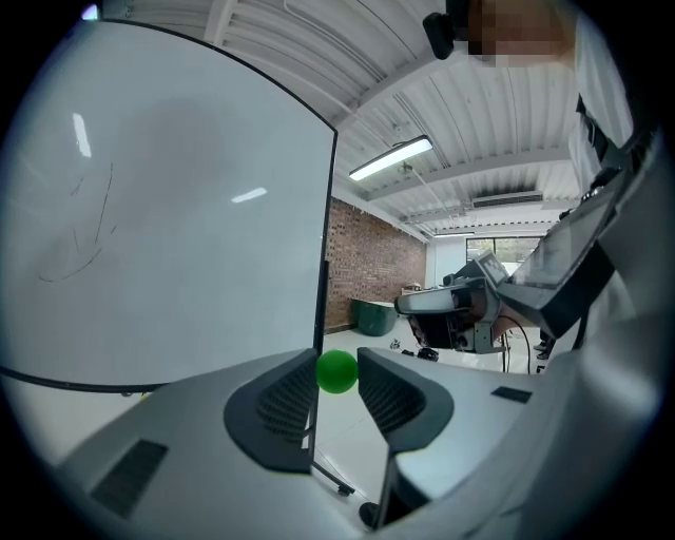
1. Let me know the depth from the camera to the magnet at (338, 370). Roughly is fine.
About 0.1 metres.
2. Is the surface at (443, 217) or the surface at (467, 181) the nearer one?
The surface at (467, 181).
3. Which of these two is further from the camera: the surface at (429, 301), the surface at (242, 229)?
The surface at (242, 229).
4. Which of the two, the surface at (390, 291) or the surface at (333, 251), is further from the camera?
The surface at (390, 291).
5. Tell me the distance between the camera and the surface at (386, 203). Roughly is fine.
About 3.8 metres.
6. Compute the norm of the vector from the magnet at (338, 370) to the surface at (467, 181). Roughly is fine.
About 4.1 metres.
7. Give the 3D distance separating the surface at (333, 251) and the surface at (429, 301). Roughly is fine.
About 2.8 metres.
